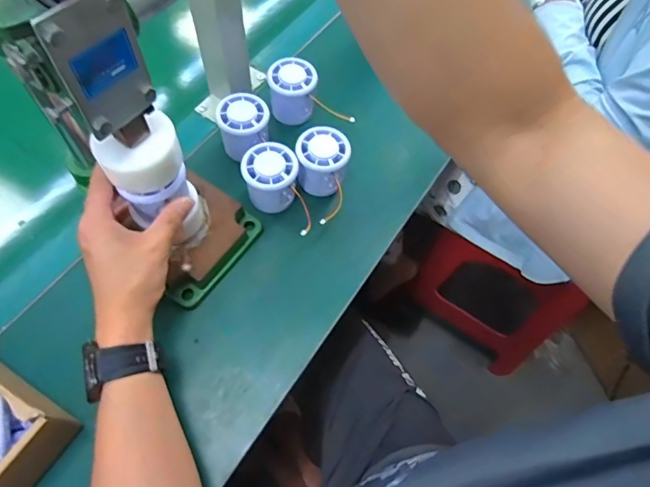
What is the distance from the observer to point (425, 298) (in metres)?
1.087

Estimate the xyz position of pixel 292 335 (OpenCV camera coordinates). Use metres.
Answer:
(-0.031, 0.089, 0.438)

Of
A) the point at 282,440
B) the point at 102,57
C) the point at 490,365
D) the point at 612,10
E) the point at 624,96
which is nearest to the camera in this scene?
the point at 102,57

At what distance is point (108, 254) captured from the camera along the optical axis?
0.355m

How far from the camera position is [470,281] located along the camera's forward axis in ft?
3.259

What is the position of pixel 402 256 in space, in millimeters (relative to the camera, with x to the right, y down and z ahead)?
(173, 28, 1013)

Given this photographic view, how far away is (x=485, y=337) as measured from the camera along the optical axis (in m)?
1.053

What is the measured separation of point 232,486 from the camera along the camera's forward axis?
2.818 feet

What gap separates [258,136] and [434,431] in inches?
17.48

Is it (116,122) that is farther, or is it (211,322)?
(211,322)

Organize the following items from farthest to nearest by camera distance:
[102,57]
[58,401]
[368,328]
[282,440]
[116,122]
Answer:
[282,440] > [368,328] > [58,401] > [116,122] > [102,57]

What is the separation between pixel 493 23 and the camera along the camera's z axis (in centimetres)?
24.1

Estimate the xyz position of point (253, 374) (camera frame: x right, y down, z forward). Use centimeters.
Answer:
(-6.7, 12.2, 42.5)

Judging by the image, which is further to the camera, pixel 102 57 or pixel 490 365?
pixel 490 365

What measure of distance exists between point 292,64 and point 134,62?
0.863 ft

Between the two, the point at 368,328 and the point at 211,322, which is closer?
the point at 211,322

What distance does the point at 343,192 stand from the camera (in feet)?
1.613

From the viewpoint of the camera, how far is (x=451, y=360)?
117.2cm

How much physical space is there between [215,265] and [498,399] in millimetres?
975

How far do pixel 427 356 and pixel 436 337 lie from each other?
0.188 ft

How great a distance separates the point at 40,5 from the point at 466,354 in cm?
113.2

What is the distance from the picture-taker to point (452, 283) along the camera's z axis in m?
1.016

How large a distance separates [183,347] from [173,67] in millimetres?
472
